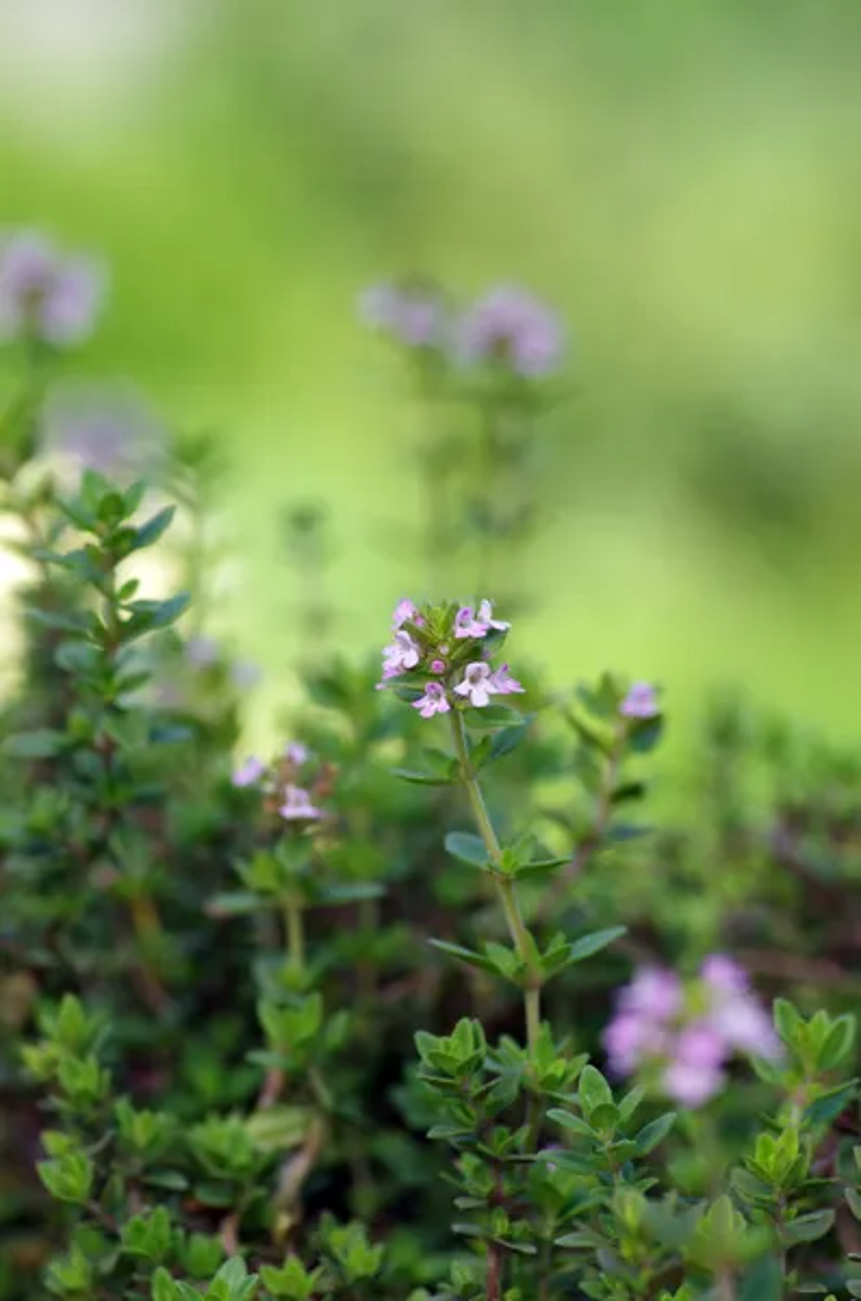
will need to grip the flowering sprig at (x=688, y=1028), how wide is it
Answer in centimeters. -> 1.5cm.
gripper aperture needed for the pink flower at (x=512, y=332) (centimeters)? -> 1.4cm.
Report the depth value at the pink flower at (x=512, y=332). Answer in centimeters. -> 37.4cm.
What's the depth of the flowering sprig at (x=688, y=1028) in this frame (centimeters)? -> 24.5cm.
